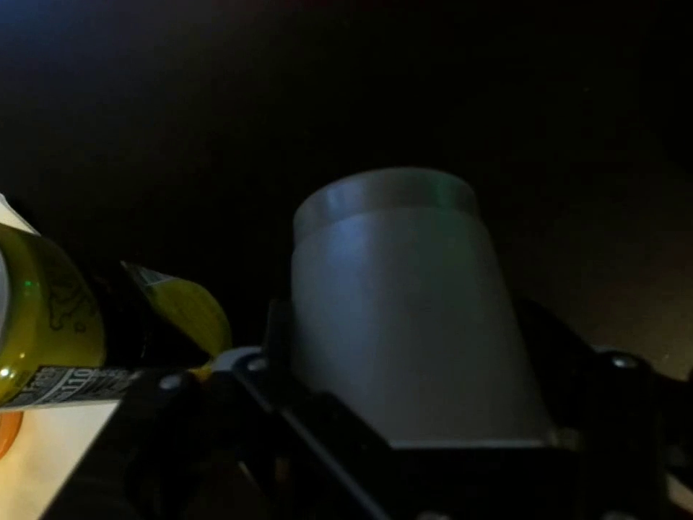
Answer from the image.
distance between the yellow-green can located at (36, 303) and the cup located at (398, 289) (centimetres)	10.0
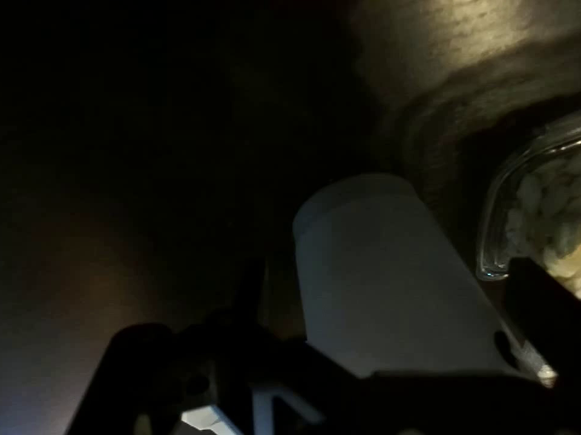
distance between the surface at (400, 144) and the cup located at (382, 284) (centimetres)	6.3
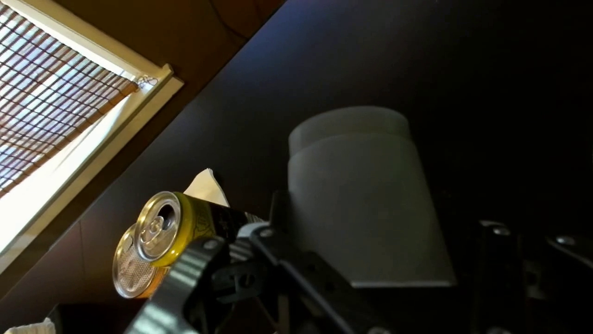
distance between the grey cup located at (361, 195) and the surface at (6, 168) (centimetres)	138.8
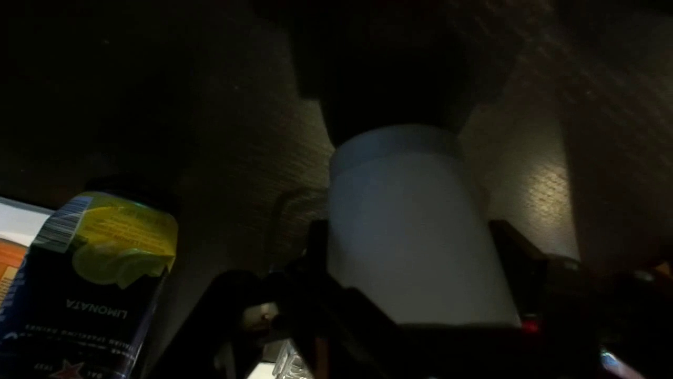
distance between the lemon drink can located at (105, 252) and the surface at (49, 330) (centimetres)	4.3
